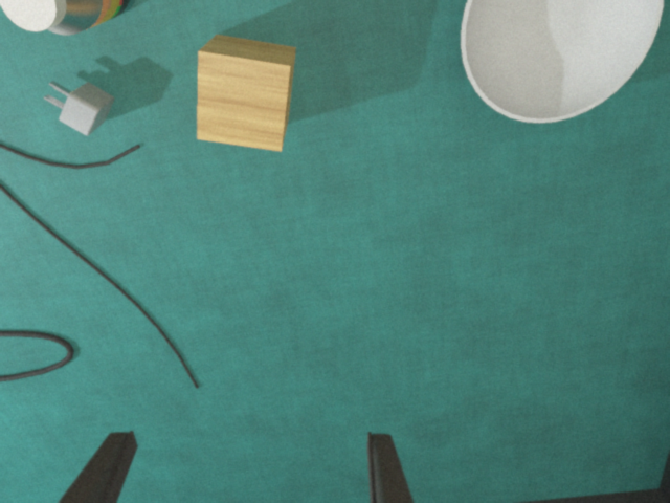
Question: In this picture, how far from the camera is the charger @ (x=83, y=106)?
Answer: 38.8 centimeters

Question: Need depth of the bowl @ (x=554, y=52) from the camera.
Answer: 39.8 centimeters

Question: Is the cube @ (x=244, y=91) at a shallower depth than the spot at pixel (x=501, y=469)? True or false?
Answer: true

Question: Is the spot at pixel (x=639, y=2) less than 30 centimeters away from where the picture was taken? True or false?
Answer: false

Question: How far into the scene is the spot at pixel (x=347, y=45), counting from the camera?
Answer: 40.0 centimeters

